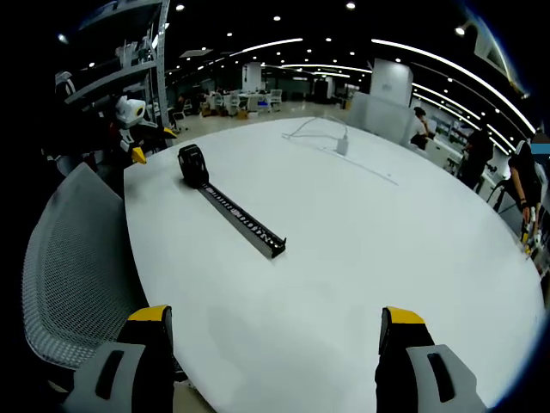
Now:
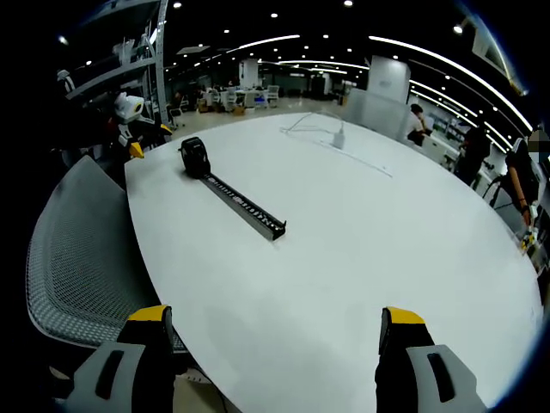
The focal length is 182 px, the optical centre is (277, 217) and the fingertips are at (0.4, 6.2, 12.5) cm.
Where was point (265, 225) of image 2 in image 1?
[264, 242]
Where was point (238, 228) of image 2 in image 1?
[236, 244]
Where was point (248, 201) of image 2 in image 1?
[247, 215]
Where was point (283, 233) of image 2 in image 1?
[283, 250]
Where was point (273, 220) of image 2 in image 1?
[272, 236]
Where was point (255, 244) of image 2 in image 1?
[253, 261]
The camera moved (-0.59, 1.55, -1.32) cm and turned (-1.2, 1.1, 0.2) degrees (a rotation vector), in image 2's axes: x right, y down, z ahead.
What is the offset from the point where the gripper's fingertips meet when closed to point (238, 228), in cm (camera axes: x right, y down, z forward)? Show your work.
In image 1: (236, 244)
Lens distortion: small
With the camera's turn undone = (236, 244) rotated by (1.2, -1.1, -0.2) degrees = (233, 240)
Disparity in y = 240 - 228 = 12 px
Pixels from centre = 240 - 217 = 23 px
Depth = (focal length * move down - pixels from centre * move ahead) / disparity = (182 * 1.55 - 23 * (-1.32)) / 12 = (282.1 - (-30.36)) / 12 = 312.46 / 12 = 26.0 cm
Right of the camera = (x - centre x) * depth / focal length = (238 - 277) * 26.0 / 182 = -5.6 cm
Down from the camera = (y - centre y) * depth / focal length = (228 - 217) * 26.0 / 182 = 1.6 cm
Offset = (right, down, depth) - fingertips = (-5.6, 1.6, 26.0) - (0.4, 6.2, 12.5) = (-6.0, -4.6, 13.5) cm
Between the fingers? no
